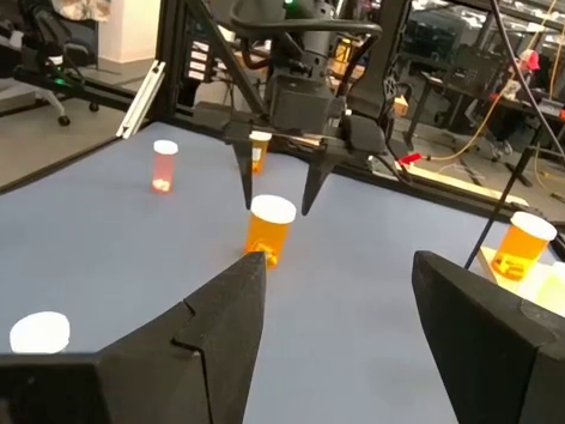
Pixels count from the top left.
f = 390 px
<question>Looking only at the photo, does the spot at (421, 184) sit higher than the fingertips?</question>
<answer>yes</answer>
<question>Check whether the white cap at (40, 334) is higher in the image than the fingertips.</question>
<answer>no</answer>
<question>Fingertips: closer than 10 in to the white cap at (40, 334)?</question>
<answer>yes</answer>
